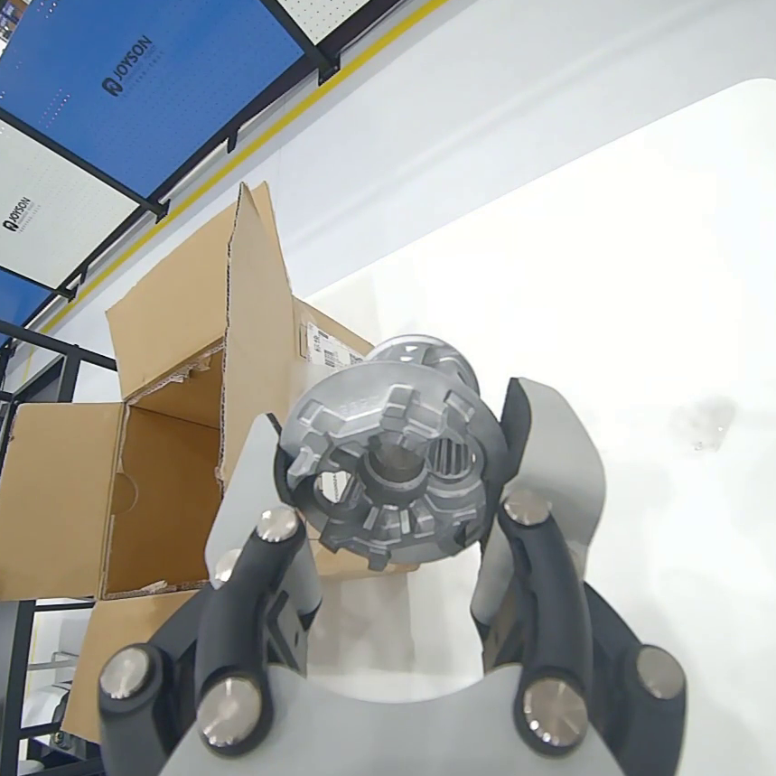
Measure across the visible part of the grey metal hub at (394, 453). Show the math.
True size ≈ 5.4 cm
Edge pixels: (345, 368), (453, 554)
Size in the image = √((453 − 345)² + (554 − 368)²) = 215 px
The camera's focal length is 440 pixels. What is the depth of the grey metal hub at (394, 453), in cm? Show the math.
Distance from the camera = focal length × true size / size in the image = 440 × 5.4 / 215 = 11.1 cm
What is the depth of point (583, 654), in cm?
6.5
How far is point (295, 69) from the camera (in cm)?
207.6
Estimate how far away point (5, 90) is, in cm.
191.7
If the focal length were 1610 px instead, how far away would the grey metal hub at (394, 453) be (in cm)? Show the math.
Distance from the camera = focal length × true size / size in the image = 1610 × 5.4 / 215 = 40.4 cm
